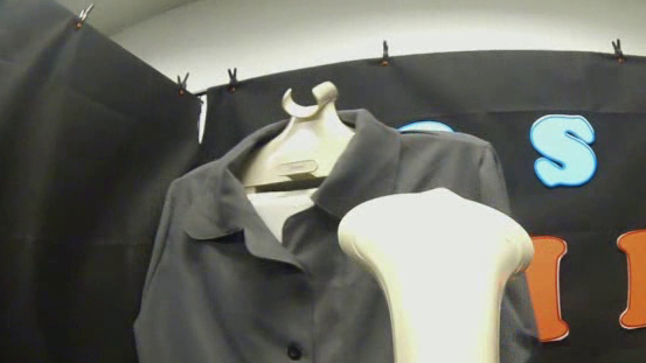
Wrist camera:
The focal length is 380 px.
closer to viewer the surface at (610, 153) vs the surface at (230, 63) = surface at (610, 153)
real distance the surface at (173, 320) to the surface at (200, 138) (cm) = 120.4
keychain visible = N.
